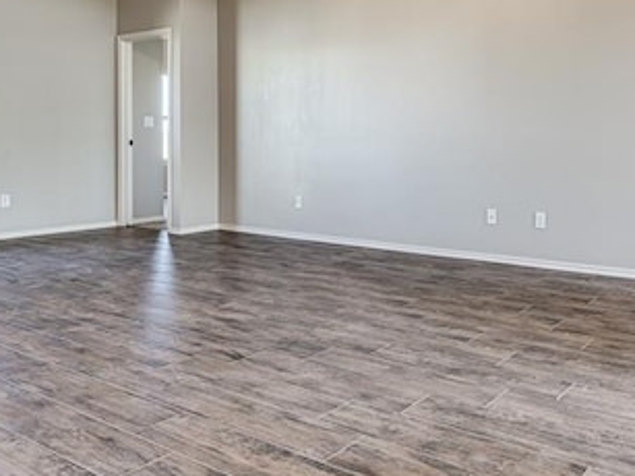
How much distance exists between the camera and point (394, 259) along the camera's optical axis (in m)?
5.24

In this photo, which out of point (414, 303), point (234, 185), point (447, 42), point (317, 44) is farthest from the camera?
point (234, 185)

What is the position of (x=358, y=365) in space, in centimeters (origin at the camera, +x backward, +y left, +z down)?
(-295, -21, 56)

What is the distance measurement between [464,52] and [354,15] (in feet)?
4.09

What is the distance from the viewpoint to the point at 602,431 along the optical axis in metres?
2.15

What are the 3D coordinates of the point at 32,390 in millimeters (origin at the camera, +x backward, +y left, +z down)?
(-2901, 1102, 579)

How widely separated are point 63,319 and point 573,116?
11.5ft

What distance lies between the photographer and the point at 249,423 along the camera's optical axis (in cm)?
245

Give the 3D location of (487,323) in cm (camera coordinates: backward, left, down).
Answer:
(-343, -94, 46)

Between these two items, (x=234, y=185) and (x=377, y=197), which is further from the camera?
(x=234, y=185)

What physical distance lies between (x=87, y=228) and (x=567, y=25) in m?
5.44

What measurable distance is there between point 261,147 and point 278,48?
1034 mm

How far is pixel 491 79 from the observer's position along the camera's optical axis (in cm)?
475

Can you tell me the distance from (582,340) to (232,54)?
5007mm

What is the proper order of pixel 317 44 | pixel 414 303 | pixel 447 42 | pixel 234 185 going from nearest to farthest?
pixel 414 303
pixel 447 42
pixel 317 44
pixel 234 185

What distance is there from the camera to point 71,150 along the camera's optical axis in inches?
282

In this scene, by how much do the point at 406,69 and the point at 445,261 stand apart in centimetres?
169

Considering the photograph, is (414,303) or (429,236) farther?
(429,236)

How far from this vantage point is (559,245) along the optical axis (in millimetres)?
4565

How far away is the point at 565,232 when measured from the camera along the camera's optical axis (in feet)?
14.8

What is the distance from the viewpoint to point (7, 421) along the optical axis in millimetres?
2608

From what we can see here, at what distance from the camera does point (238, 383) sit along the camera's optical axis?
282cm

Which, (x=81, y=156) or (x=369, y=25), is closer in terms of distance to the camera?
(x=369, y=25)
